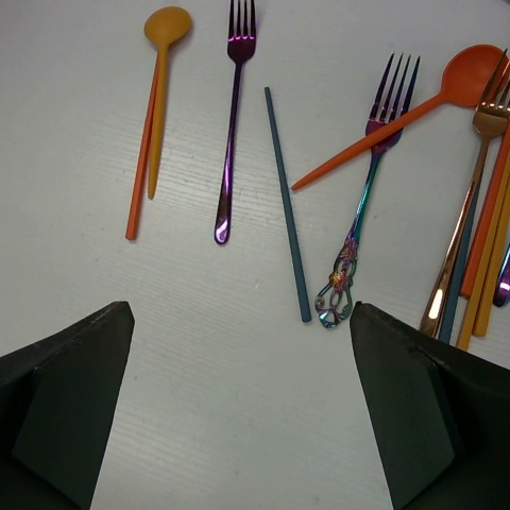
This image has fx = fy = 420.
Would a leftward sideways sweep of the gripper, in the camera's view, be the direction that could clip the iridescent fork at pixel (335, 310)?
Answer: no
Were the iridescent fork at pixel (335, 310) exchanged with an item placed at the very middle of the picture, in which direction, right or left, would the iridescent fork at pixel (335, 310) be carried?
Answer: left
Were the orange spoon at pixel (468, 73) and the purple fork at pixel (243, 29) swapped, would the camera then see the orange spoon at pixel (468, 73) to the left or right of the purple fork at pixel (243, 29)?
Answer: left
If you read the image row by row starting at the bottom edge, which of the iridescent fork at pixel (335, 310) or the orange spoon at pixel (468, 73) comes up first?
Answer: the iridescent fork
